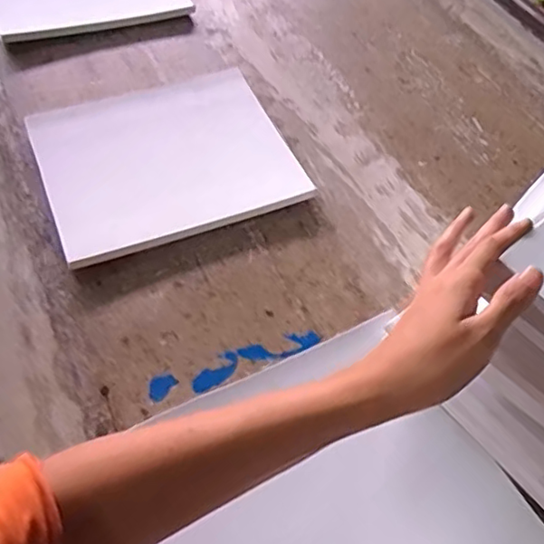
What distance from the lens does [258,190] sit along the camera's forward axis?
63.7 centimetres

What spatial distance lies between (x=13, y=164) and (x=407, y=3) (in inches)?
25.43

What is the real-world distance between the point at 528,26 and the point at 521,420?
0.698 metres

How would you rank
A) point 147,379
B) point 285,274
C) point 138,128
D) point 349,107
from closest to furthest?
1. point 147,379
2. point 285,274
3. point 138,128
4. point 349,107

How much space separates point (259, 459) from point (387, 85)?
58.1 cm

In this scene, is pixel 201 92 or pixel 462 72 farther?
pixel 462 72

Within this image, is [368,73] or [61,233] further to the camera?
[368,73]

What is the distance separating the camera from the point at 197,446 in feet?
1.087

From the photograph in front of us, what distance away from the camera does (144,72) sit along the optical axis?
75.0 centimetres

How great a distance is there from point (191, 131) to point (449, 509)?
17.75 inches

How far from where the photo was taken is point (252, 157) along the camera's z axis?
66.2cm

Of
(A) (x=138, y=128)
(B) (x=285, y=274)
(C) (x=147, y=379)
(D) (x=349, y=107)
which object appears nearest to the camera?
(C) (x=147, y=379)

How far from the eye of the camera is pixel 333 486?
0.482m

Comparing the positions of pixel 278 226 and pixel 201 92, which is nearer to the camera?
pixel 278 226

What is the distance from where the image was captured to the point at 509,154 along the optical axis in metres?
0.726

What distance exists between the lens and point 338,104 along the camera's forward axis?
74.3 centimetres

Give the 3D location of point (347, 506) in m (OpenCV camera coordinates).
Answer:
(0.056, 0.173, 0.477)

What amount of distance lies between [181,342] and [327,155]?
0.947ft

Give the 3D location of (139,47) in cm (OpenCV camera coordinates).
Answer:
(-18.2, -31.0, 76.8)

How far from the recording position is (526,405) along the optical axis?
0.458 m

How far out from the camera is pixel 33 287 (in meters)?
0.559

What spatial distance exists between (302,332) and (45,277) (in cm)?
25.2

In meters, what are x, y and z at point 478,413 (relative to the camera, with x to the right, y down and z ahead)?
(0.158, 0.105, 0.476)
